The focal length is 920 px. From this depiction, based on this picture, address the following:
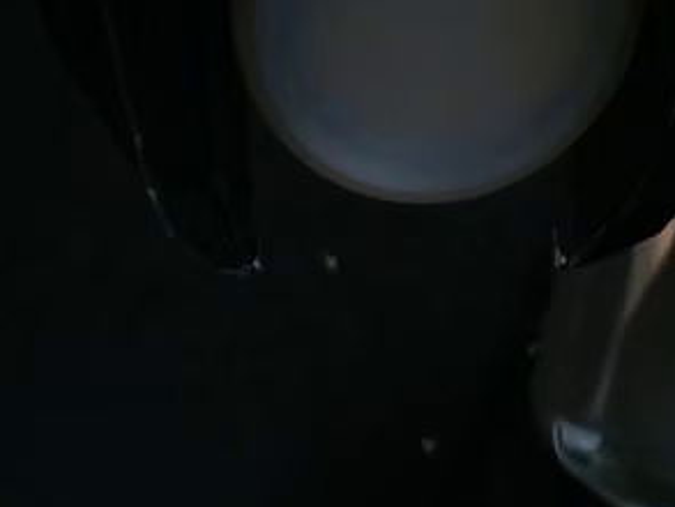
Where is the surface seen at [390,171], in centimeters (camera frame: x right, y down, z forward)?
(0.5, -0.8, 9.1)

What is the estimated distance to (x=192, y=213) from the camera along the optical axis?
0.306 feet

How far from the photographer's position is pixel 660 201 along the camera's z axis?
92 millimetres

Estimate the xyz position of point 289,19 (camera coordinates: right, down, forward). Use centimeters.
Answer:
(-0.4, -2.0, 8.2)

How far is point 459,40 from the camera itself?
84mm

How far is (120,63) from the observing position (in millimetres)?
76

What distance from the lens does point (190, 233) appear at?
9.5 centimetres

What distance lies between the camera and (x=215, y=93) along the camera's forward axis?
88mm

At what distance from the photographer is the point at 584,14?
0.083 m

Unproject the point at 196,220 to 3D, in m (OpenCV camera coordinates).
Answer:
(-0.014, -0.003, 0.094)

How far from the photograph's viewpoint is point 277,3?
0.268ft

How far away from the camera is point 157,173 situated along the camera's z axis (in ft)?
0.284
